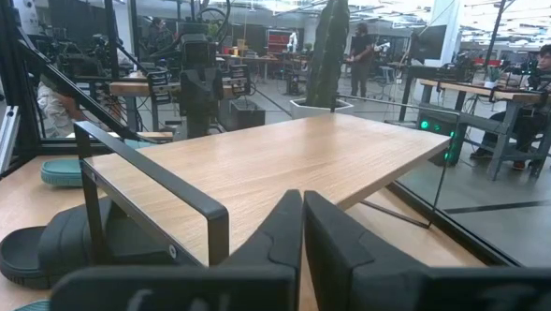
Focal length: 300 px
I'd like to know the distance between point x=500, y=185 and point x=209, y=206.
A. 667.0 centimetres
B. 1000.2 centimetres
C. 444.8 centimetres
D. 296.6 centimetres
D
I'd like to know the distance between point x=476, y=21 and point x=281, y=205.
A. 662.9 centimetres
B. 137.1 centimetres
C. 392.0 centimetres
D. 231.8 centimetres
C
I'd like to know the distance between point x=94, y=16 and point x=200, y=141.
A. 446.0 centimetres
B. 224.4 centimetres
B
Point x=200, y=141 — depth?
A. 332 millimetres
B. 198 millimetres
A
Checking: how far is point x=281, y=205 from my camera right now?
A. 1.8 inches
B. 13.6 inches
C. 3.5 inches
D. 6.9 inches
C
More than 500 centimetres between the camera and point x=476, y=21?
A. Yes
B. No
B
